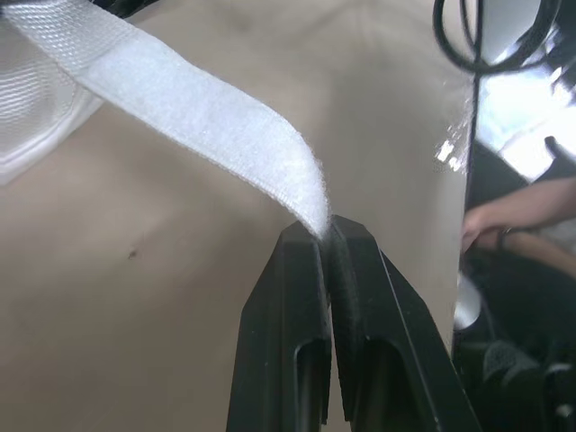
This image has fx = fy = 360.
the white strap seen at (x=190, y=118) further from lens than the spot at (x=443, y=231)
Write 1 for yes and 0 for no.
0
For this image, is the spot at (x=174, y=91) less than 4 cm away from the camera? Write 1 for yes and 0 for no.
0
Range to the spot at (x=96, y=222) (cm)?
11.7 cm
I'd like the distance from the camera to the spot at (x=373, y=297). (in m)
0.064 m
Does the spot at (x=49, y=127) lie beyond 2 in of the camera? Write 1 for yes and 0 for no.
1
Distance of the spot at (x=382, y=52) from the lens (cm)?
27.7 cm
